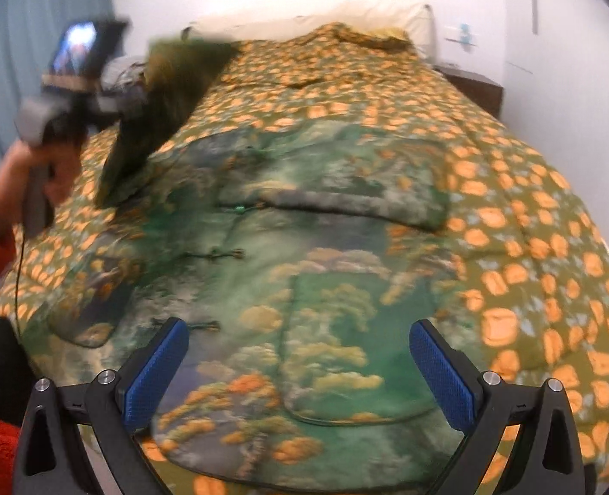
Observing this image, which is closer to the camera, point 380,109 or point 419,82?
point 380,109

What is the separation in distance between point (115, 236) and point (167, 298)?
18.8 centimetres

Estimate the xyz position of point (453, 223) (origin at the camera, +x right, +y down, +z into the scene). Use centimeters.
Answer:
(20.8, -3.3, 32.6)

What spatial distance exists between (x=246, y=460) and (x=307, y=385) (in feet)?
0.25

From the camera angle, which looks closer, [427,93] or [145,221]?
[145,221]

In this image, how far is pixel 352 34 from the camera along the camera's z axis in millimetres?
1092

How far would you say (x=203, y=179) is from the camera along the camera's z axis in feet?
1.40

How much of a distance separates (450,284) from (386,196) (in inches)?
5.63

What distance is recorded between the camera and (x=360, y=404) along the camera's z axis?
16.5 cm

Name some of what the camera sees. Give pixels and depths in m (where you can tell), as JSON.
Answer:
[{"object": "large green jacket", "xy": [299, 270], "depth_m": 0.257}, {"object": "sleeve", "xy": [158, 103]}, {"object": "olive quilt", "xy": [535, 240]}, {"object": "dark nightstand", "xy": [477, 85], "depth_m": 1.097}]

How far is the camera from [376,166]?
0.37 metres

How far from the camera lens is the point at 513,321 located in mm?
205

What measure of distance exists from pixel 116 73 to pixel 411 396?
2531 mm

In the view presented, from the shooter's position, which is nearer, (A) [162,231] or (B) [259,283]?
(B) [259,283]

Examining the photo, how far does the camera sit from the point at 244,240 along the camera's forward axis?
303 mm

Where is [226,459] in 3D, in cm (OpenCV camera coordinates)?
(-5.5, 15.2, 13.8)

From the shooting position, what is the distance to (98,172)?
0.59 m

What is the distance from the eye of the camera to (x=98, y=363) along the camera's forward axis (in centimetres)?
19.6
